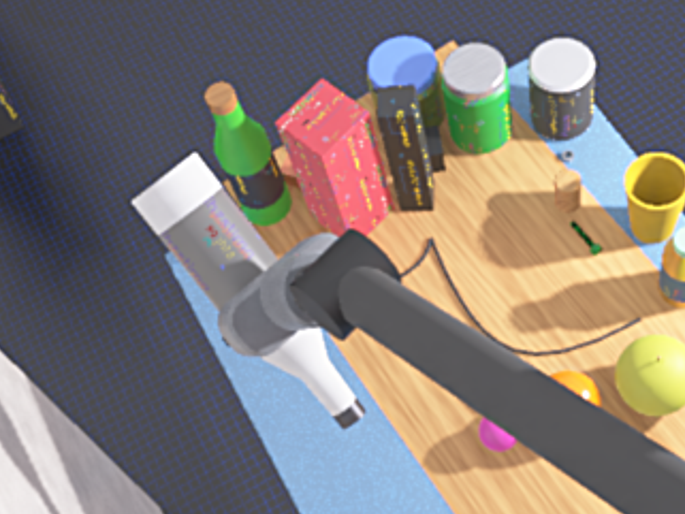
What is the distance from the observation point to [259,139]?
1373 mm

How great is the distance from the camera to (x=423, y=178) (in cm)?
140.3

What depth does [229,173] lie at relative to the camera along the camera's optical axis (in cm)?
140.3

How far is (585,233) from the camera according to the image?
4.634 feet

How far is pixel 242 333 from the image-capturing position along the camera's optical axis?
3.583ft

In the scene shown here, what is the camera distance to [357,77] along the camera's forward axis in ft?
7.971

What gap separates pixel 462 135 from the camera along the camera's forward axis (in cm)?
146.3

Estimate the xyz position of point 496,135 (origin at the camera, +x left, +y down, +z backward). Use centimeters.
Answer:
(-17.9, -14.2, -145.9)

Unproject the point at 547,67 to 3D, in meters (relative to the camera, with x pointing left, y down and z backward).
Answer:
(-0.230, -0.213, -1.404)

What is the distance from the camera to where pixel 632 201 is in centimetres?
132.7
